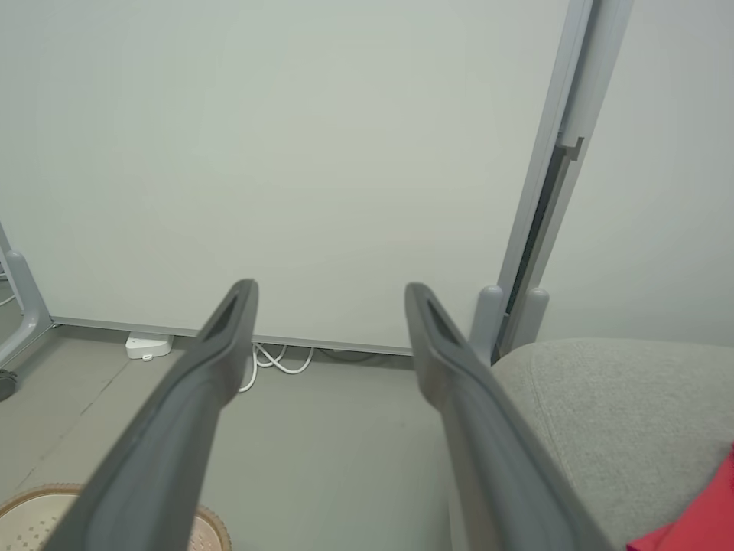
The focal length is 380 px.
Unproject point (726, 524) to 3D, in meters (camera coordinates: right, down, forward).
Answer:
(0.201, 0.139, 0.211)

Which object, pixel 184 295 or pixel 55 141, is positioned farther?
pixel 184 295

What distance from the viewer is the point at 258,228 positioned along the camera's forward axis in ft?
2.109

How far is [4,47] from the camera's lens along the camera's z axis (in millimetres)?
497

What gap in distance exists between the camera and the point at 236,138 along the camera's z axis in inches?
22.23

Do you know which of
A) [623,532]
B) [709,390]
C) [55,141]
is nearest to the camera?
[623,532]

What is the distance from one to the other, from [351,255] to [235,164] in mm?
247

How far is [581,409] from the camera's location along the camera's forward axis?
12.74 inches

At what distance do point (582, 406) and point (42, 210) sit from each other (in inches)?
34.54

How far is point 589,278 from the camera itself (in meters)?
0.673

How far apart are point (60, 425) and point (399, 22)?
869mm

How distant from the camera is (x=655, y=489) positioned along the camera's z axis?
0.836 ft

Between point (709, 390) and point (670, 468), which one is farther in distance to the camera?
point (709, 390)

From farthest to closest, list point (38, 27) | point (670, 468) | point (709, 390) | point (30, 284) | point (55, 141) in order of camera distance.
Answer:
point (30, 284), point (55, 141), point (38, 27), point (709, 390), point (670, 468)

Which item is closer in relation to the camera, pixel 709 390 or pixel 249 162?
pixel 709 390

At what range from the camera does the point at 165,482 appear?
5.5 cm

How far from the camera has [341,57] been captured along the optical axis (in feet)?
1.661

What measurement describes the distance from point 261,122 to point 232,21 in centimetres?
13.5

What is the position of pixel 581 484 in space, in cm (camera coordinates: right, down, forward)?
(15.1, 14.7, 27.2)

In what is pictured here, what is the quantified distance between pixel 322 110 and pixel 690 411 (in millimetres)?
531

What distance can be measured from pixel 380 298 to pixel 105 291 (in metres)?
0.566

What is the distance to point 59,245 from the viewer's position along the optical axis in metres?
0.673

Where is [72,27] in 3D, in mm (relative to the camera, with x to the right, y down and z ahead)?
(-427, -361, 486)
